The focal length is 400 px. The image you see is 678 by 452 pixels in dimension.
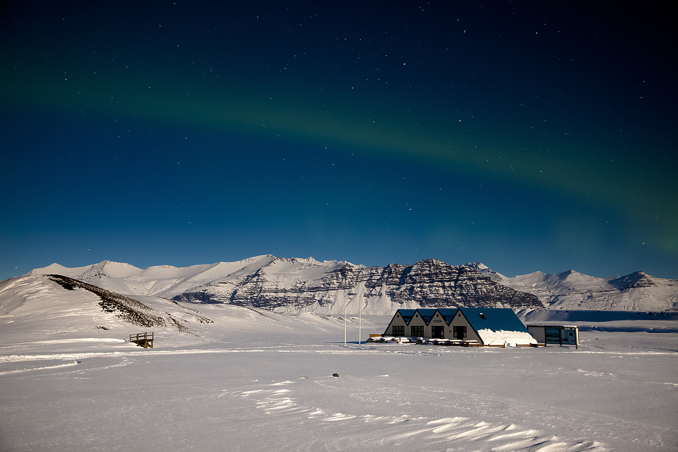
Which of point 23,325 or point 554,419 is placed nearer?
point 554,419

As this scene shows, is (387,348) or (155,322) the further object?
(155,322)

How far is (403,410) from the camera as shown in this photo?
13.1 meters

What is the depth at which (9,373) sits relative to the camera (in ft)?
71.8

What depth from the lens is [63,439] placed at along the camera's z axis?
9.69 metres

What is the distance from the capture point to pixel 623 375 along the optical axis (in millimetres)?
22922

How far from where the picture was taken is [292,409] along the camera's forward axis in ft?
43.0

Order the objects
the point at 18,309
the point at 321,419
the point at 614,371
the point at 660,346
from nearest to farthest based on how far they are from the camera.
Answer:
the point at 321,419 < the point at 614,371 < the point at 660,346 < the point at 18,309

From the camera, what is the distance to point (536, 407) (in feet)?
45.2

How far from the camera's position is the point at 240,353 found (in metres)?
40.2

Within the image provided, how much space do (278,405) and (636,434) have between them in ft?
34.2

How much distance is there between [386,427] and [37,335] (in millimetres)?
53551

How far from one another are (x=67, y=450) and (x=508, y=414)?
12.0 meters

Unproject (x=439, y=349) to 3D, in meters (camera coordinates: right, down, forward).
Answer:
(12.13, 14.84, 48.00)

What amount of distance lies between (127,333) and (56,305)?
19.4 meters

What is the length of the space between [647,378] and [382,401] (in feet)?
54.9

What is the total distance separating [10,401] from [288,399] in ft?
32.4

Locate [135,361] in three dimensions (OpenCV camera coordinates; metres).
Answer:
(-15.27, 10.19, 30.00)

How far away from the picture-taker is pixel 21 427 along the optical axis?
10.7 meters

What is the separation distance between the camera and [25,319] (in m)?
59.1

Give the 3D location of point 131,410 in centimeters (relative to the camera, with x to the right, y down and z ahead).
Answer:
(-674, 599, 1298)

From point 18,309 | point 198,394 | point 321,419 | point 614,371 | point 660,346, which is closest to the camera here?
point 321,419
